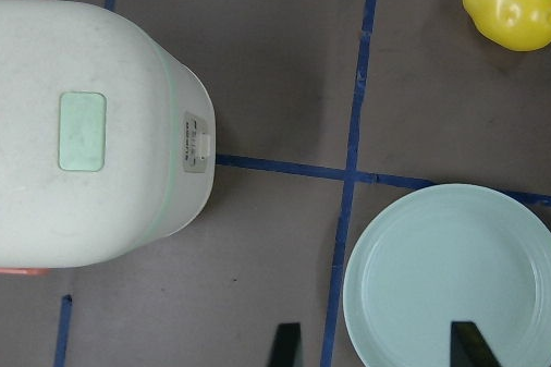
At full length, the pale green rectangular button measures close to 4.4 cm.
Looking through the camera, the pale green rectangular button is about 28.6 cm away.
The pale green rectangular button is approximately 2.5 cm in width.
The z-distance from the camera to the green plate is 46.3 cm.
